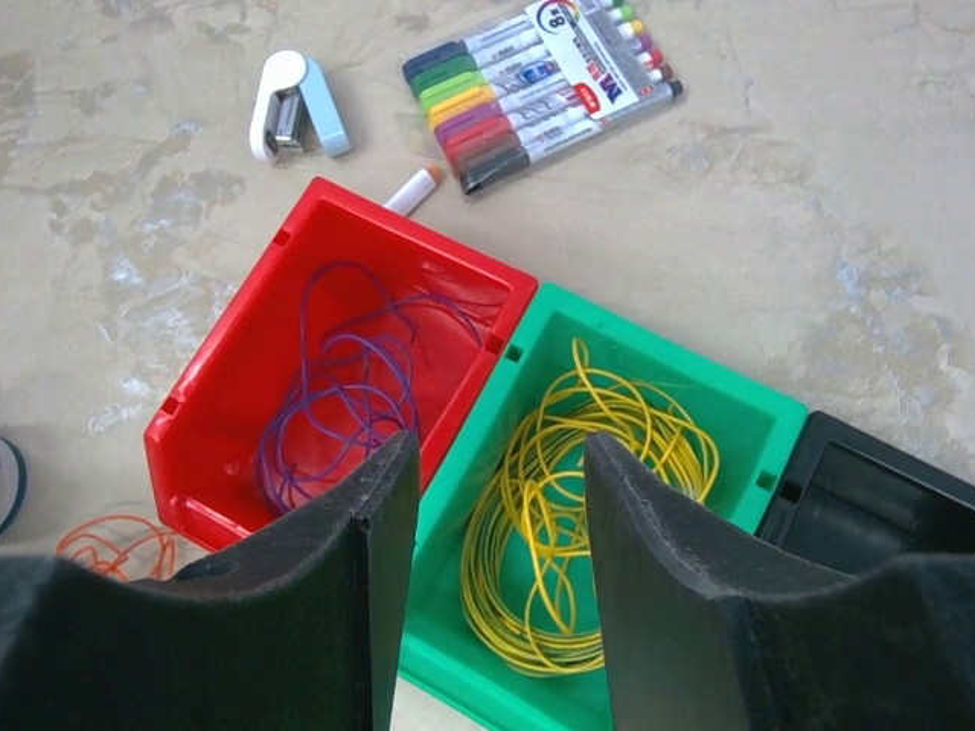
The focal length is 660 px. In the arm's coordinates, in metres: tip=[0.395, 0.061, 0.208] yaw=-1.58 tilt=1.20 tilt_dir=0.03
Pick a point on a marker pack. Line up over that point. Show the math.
Marker pack: pixel (555, 75)
Spot straight below the gripper: (540, 516)
Gap right in the picture ≈ 0.012 m
Gap up in the picture ≈ 0.255 m
Picture right, in the arm's axes = (cos(yaw), sin(yaw)) = (cos(-1.58), sin(-1.58)) = (-0.009, -1.000)
Picture up, in the arm's axes = (-sin(yaw), cos(yaw)) = (1.000, -0.009)
Move = gap right × picture right + gap up × picture up = 0.012 × (-0.009, -1.000) + 0.255 × (1.000, -0.009) = (0.255, -0.014) m
Goal = tip + move = (0.395, 0.061) + (0.255, -0.014) = (0.650, 0.047) m
Distance to move = √(0.255² + (-0.014)²) = 0.255 m
Lined up to begin with (within 0.02 m)? 0.255 ≥ 0.02, so no
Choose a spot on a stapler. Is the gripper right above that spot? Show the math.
Stapler: pixel (294, 99)
Spot straight below the gripper: (540, 516)
Gap right in the picture ≈ -0.142 m
Gap up in the picture ≈ 0.242 m
Picture right, in the arm's axes = (cos(yaw), sin(yaw)) = (cos(-1.58), sin(-1.58)) = (-0.009, -1.000)
Picture up, in the arm's axes = (-sin(yaw), cos(yaw)) = (1.000, -0.009)
Move = gap right × picture right + gap up × picture up = -0.142 × (-0.009, -1.000) + 0.242 × (1.000, -0.009) = (0.243, 0.140) m
Goal = tip + move = (0.395, 0.061) + (0.243, 0.140) = (0.638, 0.201) m
Distance to move = √(0.243² + 0.140²) = 0.280 m
Lined up (within 0.02 m)? 0.280 ≥ 0.02, so no
